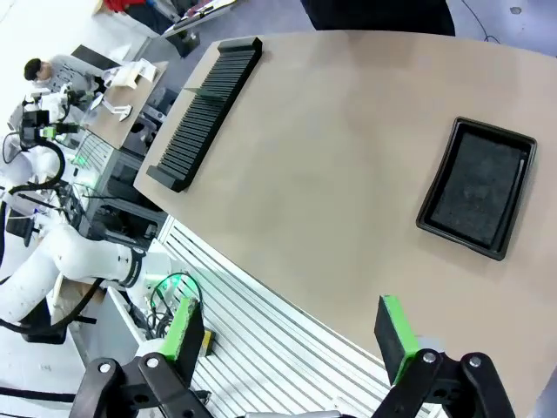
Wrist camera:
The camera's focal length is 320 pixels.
### Which of the tray at <478, 188> and the spot at <494, 341> is at the greater distance from the camera?
the tray at <478, 188>

### Which is the more distant of the rack at <204, 108> and the spot at <428, 383>?
the rack at <204, 108>

### Which is nearer to us in this shot, the spot at <331, 326> or the spot at <265, 356>?
the spot at <331, 326>

### Which is farther away in this picture, the spot at <288, 264> or the spot at <228, 35>?
the spot at <228, 35>

